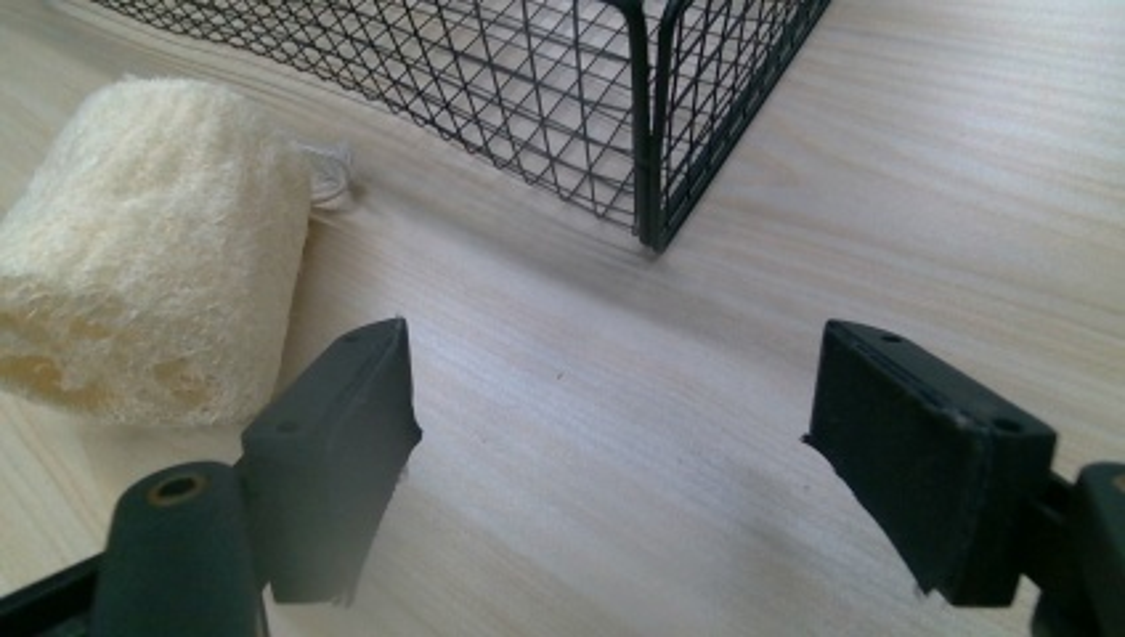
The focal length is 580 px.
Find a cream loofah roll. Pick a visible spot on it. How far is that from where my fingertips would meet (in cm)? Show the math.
Where the fingertips would meet: pixel (607, 351), depth ~ 11.2 cm
Cream loofah roll: pixel (155, 226), depth ~ 12.9 cm
Ahead = object depth - fingertip depth = 12.9 - 11.2 = 1.7 cm
Right of the fingertips ~ -10.1 cm
Down from the fingertips ~ -2.7 cm
Total distance = sqrt(ahead**2 + right**2 + down**2) = sqrt(1.7**2 + (-10.1)**2 + (-2.7)**2) = 10.6 cm
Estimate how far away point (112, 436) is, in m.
0.163
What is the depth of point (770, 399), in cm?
14.4
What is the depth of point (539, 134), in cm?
19.9
